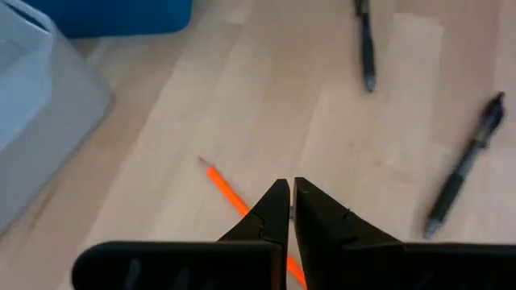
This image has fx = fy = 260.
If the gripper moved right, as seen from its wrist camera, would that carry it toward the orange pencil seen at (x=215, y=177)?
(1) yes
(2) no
2
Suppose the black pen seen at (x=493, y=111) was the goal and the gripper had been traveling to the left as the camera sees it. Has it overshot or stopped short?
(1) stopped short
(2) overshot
2
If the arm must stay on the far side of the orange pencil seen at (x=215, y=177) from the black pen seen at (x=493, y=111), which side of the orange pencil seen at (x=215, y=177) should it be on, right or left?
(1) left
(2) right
1
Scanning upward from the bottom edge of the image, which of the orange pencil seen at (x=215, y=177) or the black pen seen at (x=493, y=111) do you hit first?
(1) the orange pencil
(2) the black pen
1
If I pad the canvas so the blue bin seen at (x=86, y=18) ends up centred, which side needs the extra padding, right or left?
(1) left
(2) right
1
